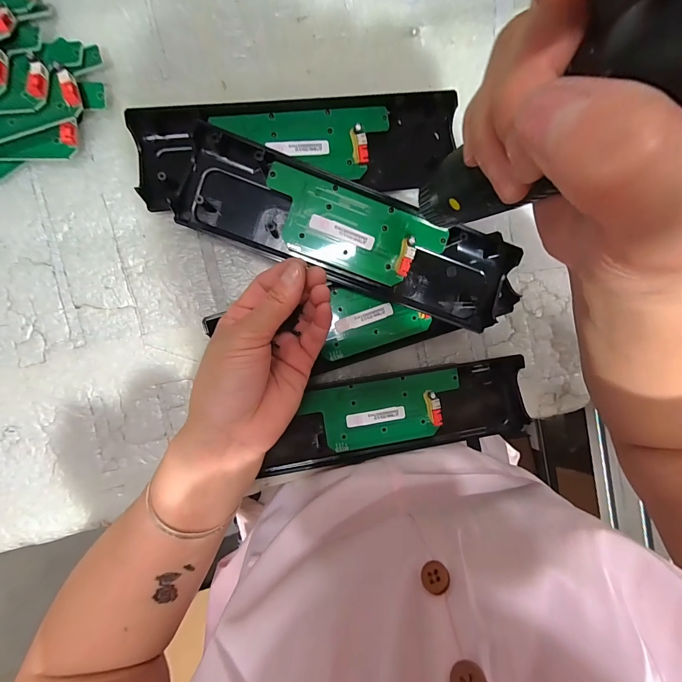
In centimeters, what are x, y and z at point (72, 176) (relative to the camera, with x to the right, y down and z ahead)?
(-20.5, -12.6, 25.3)

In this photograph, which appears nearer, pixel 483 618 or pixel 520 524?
pixel 483 618

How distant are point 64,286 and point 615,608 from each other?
1.195 feet

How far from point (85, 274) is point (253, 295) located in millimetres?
144

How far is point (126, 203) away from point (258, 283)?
0.14 metres

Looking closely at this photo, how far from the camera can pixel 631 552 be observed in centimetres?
13.6

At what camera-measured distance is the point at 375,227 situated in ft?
0.81

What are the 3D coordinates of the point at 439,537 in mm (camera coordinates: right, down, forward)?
(44, 89, 150)

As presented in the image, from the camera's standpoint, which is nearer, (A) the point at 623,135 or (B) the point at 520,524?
(A) the point at 623,135

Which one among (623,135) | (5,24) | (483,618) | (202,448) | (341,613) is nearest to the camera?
(623,135)

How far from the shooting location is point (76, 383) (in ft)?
0.85

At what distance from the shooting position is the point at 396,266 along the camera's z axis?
0.815ft

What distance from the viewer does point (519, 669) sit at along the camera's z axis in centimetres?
10.9

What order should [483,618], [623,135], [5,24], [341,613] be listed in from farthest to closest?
[5,24], [341,613], [483,618], [623,135]

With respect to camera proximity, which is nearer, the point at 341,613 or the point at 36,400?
the point at 341,613

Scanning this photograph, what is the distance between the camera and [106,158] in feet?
0.84

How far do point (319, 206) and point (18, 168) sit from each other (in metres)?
0.23

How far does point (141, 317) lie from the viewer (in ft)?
0.87

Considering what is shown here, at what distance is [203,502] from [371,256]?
0.641ft

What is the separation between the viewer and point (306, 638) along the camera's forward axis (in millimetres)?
132

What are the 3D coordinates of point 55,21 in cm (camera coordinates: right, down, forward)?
(-21.2, -23.7, 24.6)

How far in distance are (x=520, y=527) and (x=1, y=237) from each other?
389 millimetres

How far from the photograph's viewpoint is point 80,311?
0.26 meters
